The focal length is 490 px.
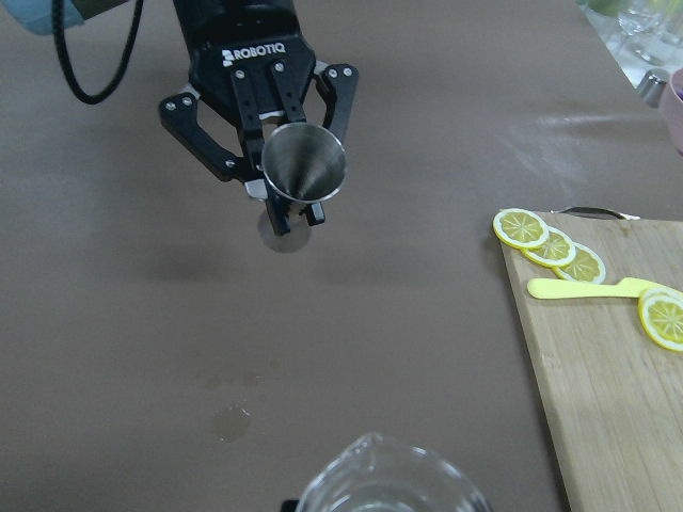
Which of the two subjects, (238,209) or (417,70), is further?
(417,70)

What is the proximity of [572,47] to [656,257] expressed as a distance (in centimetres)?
47.6

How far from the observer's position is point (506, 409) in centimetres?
42.5

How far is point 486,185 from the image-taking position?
599mm

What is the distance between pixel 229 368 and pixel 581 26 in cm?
87.7

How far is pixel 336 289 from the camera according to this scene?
482 mm

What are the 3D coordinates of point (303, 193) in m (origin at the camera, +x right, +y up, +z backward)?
(-0.025, 0.039, -0.318)

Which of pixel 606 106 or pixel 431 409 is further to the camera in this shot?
pixel 606 106

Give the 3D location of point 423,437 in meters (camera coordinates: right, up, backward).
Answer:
(0.066, -0.150, -0.402)

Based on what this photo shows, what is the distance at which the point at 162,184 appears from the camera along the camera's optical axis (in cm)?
54.0

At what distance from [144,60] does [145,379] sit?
1.546 feet

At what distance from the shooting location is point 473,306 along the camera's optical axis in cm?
48.7

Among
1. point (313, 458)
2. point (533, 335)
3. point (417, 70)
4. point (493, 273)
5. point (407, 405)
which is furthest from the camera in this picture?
point (417, 70)

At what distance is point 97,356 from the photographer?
413 mm

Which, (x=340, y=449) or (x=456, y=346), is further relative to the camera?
(x=456, y=346)

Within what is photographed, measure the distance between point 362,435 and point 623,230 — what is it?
37.9cm

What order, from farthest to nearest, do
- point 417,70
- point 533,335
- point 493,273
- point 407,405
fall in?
point 417,70 → point 493,273 → point 533,335 → point 407,405

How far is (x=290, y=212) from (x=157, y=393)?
0.653 feet

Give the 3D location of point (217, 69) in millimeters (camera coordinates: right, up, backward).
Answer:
(-81, 119, -317)

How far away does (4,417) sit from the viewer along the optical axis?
0.375 meters

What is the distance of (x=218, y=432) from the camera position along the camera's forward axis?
1.268 feet

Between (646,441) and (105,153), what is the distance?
0.604 metres

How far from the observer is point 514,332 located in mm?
475
